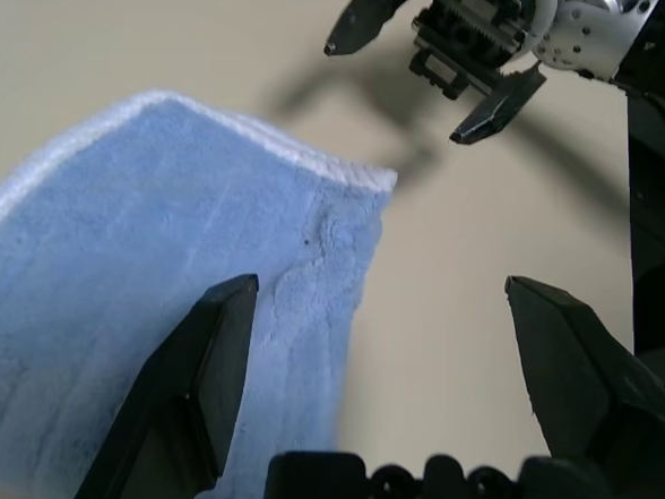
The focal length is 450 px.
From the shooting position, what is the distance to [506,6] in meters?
0.237

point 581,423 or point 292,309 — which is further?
point 292,309

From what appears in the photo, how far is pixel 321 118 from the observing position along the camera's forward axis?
268 mm

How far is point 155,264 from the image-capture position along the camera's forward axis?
16.9 cm

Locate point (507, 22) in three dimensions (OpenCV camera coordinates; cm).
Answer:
(9.6, -12.6, 24.0)

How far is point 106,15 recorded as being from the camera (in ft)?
0.788

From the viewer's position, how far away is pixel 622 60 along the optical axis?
269 mm

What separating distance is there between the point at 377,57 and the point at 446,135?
0.077 m

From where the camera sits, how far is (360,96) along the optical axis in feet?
0.956

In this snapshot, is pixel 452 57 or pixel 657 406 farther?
pixel 452 57

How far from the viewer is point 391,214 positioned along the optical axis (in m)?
0.255

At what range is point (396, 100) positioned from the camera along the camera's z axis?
305 millimetres

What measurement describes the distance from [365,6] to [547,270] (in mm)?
195

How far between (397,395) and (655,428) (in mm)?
145

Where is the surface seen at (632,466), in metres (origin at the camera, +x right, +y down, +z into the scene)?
(0.048, 0.035, 0.070)

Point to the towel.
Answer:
(149, 230)

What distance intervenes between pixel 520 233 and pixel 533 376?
0.693 ft
